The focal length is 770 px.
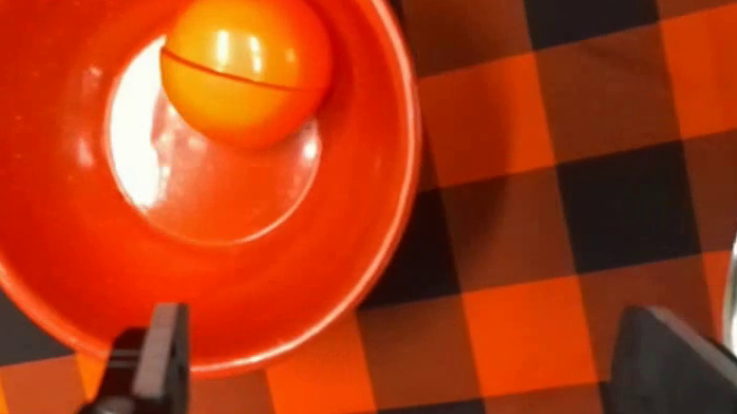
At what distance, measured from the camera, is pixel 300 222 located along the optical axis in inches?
11.45

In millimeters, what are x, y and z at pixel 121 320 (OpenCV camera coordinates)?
(-85, 39, 257)

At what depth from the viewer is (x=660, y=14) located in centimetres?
27.9

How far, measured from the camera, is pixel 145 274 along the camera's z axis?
0.283 m

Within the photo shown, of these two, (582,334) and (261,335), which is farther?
(582,334)

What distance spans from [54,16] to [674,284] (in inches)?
9.40

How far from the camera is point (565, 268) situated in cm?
29.1

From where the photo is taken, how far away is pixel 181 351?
133 mm

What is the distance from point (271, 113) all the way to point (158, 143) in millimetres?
64

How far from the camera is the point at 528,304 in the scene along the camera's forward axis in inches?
11.54

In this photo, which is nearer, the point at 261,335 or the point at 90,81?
the point at 261,335

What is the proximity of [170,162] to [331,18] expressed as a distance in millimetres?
88

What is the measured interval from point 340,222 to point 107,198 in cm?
9.6

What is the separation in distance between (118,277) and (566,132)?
0.168 metres

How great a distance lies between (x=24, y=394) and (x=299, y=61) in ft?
0.636

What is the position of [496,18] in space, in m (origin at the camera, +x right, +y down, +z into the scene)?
(0.043, -0.066, 0.284)

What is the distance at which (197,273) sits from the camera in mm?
290

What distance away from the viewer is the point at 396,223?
243 mm

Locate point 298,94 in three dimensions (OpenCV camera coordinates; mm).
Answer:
(-24, -37, 259)

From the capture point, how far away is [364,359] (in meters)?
0.302
